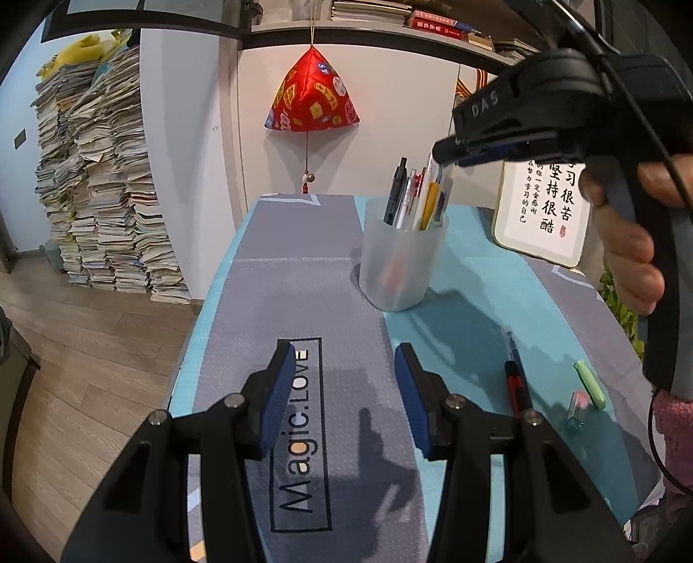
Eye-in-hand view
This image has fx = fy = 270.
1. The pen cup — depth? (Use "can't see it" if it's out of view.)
around 22.3 centimetres
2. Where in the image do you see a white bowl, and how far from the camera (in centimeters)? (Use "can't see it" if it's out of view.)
can't see it
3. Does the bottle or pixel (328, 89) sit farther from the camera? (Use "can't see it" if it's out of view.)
can't see it
